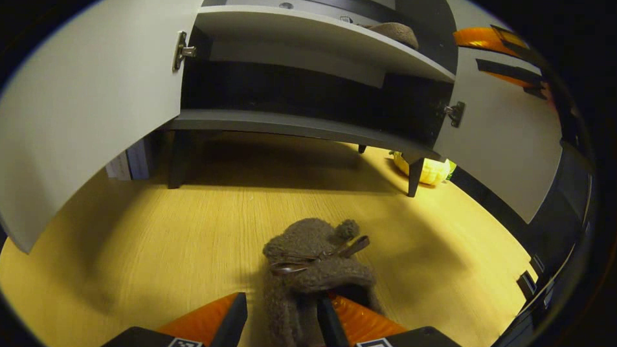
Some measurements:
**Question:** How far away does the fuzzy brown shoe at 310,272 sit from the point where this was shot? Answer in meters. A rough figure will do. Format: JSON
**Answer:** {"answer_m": 0.12}

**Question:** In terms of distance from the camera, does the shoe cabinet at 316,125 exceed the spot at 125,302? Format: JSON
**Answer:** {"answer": true}

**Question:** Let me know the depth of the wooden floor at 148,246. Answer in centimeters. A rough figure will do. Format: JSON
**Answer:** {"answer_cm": 17}

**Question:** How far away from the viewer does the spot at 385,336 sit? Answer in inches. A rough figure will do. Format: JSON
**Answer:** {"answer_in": 3}

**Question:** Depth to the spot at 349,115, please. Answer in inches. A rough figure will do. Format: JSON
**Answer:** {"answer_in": 19}

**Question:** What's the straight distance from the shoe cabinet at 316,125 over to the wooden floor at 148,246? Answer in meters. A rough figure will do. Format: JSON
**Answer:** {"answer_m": 0.28}

